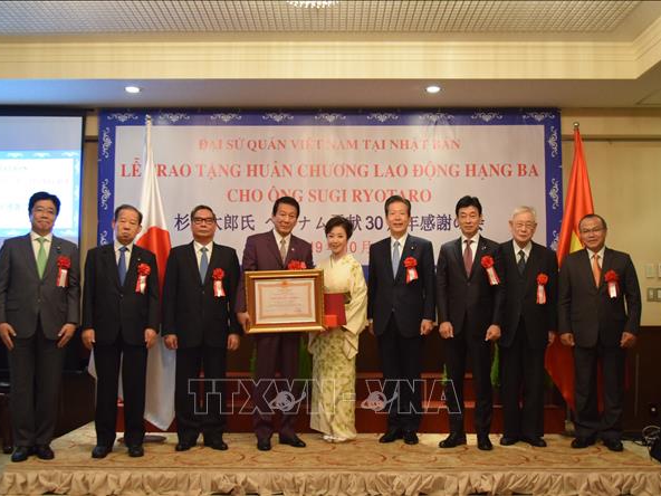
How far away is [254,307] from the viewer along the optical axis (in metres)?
3.92

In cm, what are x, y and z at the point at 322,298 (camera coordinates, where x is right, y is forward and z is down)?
(-5, 392, 32)

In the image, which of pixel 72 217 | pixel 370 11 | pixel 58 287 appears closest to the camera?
pixel 58 287

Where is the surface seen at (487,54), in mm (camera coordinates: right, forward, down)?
(1263, 5053, -1560)

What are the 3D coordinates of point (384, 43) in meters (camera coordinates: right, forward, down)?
(0.44, 5.06, -1.65)

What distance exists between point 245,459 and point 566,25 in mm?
3911

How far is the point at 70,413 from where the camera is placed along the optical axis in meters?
5.37

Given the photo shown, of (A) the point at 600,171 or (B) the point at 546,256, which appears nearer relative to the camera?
(B) the point at 546,256

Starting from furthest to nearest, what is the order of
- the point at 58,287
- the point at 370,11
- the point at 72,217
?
the point at 72,217, the point at 370,11, the point at 58,287

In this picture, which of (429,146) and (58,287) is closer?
(58,287)

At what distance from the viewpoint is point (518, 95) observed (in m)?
5.46

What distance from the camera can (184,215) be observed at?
18.7 feet

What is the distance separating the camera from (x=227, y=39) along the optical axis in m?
5.06

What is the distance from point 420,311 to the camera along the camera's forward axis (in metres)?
4.04

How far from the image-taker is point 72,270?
3891 mm

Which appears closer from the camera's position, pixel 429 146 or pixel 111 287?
pixel 111 287

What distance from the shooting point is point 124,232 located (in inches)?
154

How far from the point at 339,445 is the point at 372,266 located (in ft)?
3.87

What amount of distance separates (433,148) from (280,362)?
2.66 m

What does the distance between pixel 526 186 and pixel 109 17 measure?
3.76 m

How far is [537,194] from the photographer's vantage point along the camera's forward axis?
568 cm

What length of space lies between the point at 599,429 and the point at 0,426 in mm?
4661

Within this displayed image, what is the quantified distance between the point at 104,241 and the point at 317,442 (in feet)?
9.25
